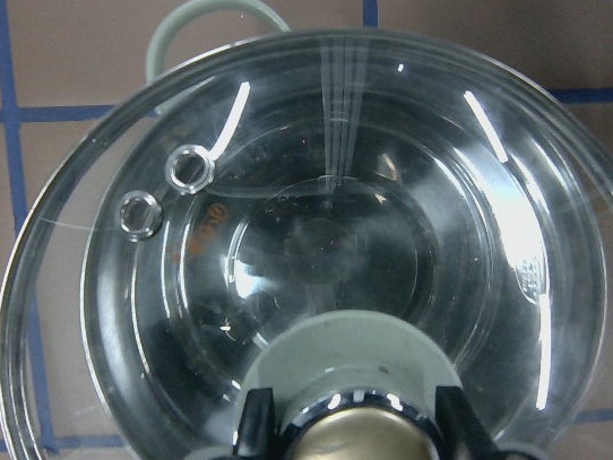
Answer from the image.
Depth difference? the surface at x=602, y=32 vs. the surface at x=275, y=424. I need it in cm. Don't use digits.
twenty centimetres
Is the surface at x=321, y=417 further away from the camera than the surface at x=180, y=152? Yes or no?
no
Looking at this photo, what's the depth of the surface at x=589, y=355, in cm? Don't use digits.
twenty-three centimetres
